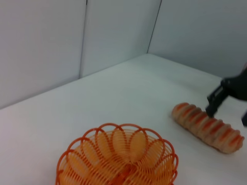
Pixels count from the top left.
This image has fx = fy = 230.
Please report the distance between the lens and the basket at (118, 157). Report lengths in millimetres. 340 millimetres from the camera.
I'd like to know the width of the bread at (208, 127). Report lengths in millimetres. I'd put it at 47 millimetres.
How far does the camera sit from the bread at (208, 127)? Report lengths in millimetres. 421 millimetres, roughly.
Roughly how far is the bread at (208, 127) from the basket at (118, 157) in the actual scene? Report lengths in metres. Around 0.182 metres, point to point.
